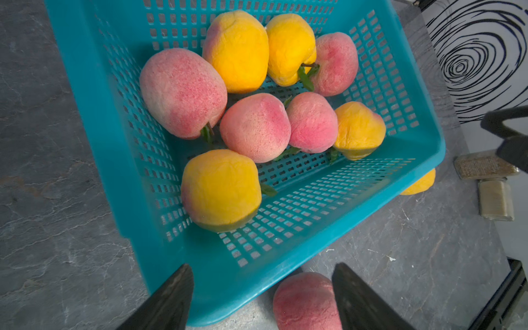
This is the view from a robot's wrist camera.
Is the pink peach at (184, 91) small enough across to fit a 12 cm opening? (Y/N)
Y
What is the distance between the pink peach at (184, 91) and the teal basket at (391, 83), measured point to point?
about 28 cm
